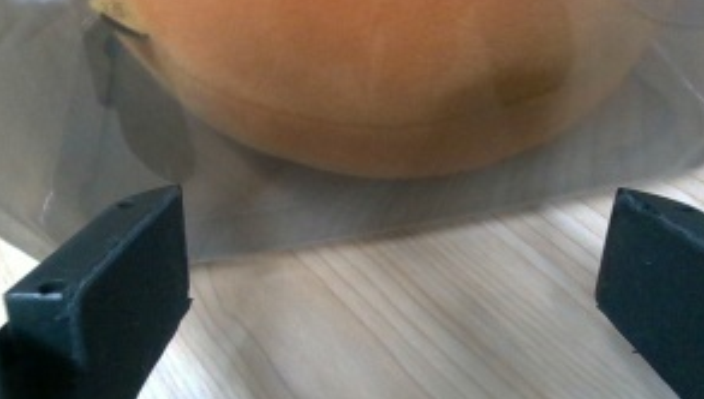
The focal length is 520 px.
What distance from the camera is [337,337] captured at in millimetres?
122

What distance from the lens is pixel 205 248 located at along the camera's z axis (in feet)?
0.42

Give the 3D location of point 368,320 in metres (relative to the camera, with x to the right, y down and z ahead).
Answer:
(0.004, 0.029, 0.124)

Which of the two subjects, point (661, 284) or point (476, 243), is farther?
point (476, 243)

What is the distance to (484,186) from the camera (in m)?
0.14

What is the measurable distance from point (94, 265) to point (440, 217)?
3.68 inches

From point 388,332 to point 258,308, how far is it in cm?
3.2

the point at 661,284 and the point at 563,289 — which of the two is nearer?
the point at 661,284

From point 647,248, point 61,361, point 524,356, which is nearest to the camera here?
point 61,361

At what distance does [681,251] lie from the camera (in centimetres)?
7.4

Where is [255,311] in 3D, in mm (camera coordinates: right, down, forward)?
(-23, 27, 126)

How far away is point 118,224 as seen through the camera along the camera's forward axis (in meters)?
0.07

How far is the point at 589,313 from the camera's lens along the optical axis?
0.12 meters

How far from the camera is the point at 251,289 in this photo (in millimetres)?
130

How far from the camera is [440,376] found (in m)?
0.12

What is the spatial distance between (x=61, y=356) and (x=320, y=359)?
0.07 metres

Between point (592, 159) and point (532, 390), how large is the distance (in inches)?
2.51
